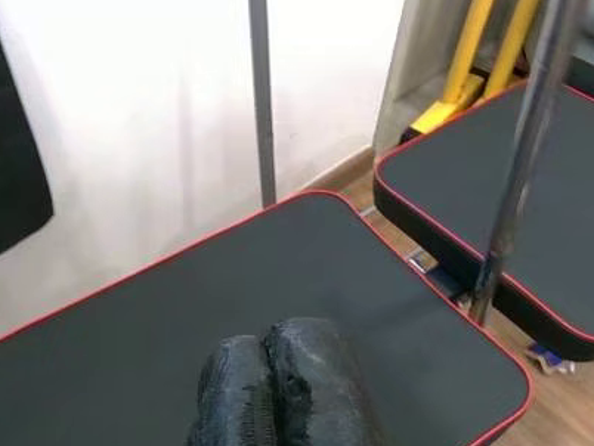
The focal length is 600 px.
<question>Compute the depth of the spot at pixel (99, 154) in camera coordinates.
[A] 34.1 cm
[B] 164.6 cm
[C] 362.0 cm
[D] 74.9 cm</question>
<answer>[D]</answer>
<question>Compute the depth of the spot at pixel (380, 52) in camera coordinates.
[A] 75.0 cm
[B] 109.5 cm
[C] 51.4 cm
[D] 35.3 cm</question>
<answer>[B]</answer>
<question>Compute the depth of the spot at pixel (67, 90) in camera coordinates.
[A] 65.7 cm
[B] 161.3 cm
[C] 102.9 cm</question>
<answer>[A]</answer>
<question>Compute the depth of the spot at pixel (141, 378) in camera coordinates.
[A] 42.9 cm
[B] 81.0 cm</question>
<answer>[A]</answer>
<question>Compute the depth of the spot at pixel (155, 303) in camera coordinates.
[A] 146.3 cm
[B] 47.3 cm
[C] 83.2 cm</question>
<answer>[B]</answer>
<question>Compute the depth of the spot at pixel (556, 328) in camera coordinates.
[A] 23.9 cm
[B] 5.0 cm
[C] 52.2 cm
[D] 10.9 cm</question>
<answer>[C]</answer>
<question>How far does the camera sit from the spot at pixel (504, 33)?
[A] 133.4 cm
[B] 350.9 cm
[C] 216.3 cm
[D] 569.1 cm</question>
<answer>[A]</answer>
